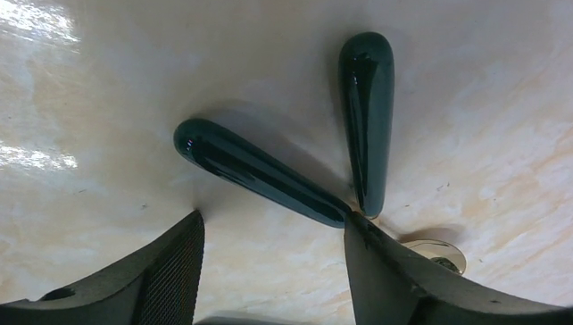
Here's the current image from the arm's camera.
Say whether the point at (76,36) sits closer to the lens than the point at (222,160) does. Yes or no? Yes
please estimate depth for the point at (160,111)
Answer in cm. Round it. 11
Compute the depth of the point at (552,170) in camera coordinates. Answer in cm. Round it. 19
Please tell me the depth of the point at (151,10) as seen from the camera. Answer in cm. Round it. 9
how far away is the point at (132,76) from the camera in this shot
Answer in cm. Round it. 10
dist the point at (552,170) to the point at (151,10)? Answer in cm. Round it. 19
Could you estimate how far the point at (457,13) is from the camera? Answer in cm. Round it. 11
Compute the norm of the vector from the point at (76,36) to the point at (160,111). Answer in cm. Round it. 3
